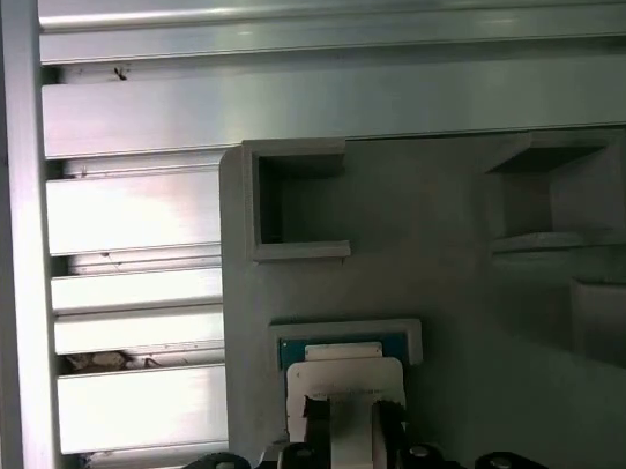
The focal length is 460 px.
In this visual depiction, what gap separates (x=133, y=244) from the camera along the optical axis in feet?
0.617

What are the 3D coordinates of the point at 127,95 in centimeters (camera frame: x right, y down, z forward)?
(-7.7, -5.8, 19.2)

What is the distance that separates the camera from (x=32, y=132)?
7.52 inches

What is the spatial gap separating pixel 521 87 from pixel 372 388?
141mm

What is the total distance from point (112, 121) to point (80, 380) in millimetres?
107

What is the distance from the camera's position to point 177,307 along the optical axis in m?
0.188

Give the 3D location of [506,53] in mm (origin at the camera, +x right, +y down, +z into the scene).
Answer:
(84, -79, 197)

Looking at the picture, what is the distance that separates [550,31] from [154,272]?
0.651 ft

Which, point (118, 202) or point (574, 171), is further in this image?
point (118, 202)

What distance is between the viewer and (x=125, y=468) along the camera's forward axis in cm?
18.5

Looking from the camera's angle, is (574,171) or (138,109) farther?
(138,109)

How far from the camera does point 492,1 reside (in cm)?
19.8

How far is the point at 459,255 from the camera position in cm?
18.4

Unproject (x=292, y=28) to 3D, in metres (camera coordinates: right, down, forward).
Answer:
(-0.008, -0.088, 0.196)

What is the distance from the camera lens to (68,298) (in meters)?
0.188

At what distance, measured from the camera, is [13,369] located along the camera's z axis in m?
0.185

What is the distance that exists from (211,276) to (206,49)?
0.096m

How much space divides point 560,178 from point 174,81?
0.528ft

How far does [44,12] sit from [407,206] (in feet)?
0.562

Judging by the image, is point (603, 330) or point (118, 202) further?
point (118, 202)

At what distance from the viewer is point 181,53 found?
19.5 centimetres
